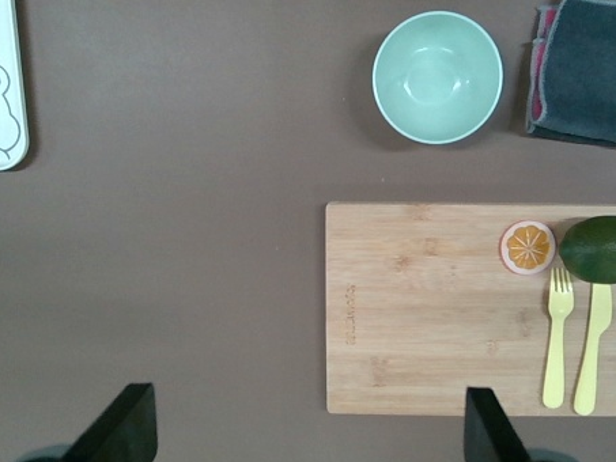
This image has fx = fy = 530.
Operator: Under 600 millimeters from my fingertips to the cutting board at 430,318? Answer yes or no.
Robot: yes
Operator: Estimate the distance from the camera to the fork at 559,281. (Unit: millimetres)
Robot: 549 millimeters
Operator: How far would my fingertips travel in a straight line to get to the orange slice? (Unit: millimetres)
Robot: 430 millimeters
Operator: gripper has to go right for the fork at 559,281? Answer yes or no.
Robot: yes
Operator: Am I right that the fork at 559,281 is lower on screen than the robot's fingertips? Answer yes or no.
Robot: no
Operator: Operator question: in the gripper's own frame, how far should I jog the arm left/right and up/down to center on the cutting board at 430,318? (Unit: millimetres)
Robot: 101 millimeters to the right; 105 millimeters down
